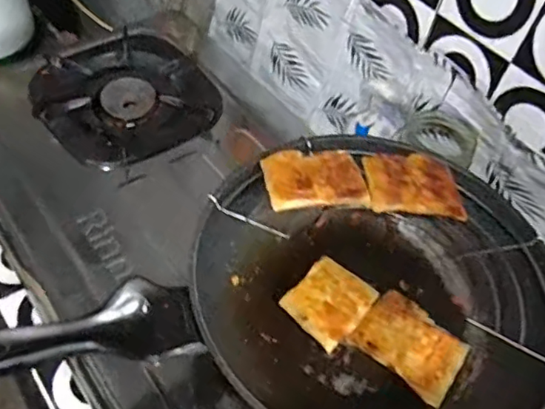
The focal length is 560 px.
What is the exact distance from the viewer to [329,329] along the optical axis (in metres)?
0.502

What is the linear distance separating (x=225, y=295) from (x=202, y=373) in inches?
2.85

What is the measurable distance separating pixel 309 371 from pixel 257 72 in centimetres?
54.7

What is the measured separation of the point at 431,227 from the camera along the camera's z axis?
567mm

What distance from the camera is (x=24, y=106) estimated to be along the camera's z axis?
0.710m

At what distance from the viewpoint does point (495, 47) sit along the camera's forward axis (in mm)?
573

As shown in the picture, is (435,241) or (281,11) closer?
(435,241)

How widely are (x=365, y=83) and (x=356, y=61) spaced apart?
0.123ft

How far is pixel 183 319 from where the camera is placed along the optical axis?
0.426 m

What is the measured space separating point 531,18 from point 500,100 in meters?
0.091

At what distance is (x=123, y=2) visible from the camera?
1393mm

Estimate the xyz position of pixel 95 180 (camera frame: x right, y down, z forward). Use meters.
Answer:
(-0.213, -0.029, 0.656)

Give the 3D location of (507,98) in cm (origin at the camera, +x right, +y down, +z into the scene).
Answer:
(24.3, -11.0, 58.9)

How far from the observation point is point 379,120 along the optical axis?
28.16 inches

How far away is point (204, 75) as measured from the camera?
28.77 inches

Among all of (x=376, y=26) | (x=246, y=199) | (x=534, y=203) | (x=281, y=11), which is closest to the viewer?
(x=246, y=199)

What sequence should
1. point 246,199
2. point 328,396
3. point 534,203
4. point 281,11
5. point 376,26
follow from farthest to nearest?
point 281,11 → point 376,26 → point 534,203 → point 246,199 → point 328,396

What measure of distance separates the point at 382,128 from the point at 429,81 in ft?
0.281

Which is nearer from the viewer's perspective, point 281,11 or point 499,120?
point 499,120

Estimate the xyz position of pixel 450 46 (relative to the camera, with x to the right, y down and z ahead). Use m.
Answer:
(0.190, -0.170, 0.606)

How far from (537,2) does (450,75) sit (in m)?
0.119

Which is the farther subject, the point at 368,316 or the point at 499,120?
the point at 499,120

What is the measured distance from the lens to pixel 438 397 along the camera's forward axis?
0.474 meters
